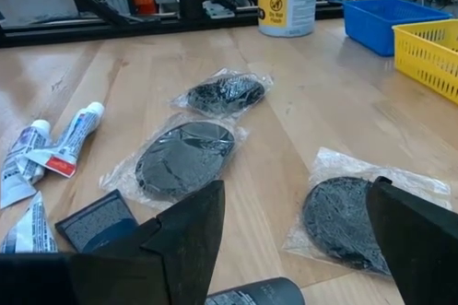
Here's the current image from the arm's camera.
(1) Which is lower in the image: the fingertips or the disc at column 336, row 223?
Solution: the disc at column 336, row 223
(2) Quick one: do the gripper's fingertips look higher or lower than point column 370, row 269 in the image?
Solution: higher
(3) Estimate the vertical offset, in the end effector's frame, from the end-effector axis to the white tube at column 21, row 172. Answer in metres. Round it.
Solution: 0.05 metres down
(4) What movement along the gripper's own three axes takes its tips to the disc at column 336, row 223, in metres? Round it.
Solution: 0.04 metres to the right / 0.07 metres down / 0.07 metres forward
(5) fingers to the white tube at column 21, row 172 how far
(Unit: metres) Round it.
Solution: 0.24 metres
